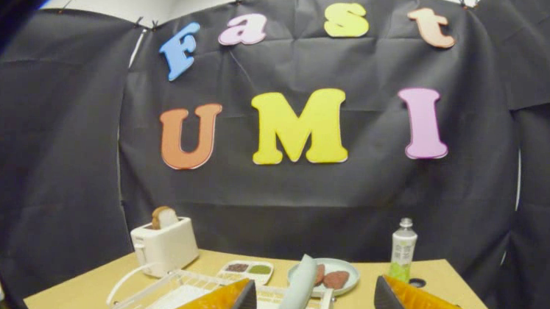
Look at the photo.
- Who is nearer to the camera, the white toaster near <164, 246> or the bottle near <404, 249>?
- The bottle
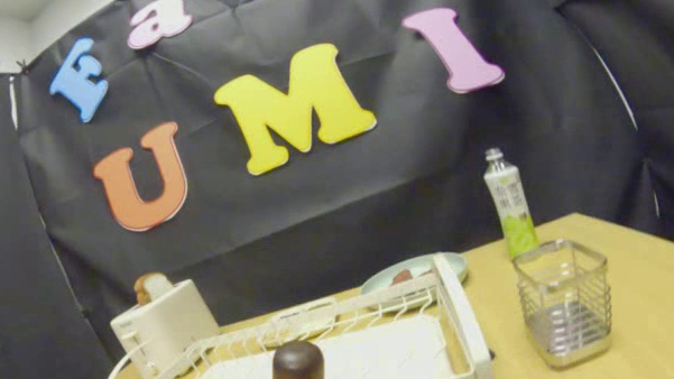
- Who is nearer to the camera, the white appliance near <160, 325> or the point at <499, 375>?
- The point at <499, 375>
